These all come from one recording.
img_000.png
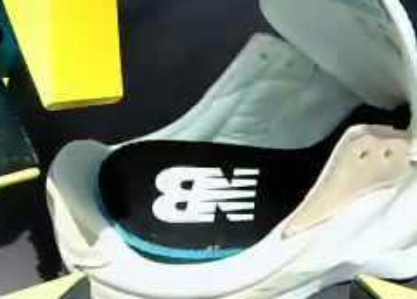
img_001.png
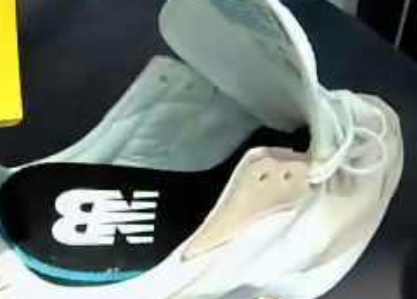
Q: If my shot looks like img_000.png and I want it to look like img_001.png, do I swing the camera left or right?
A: right
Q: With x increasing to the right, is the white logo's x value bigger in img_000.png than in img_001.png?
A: yes
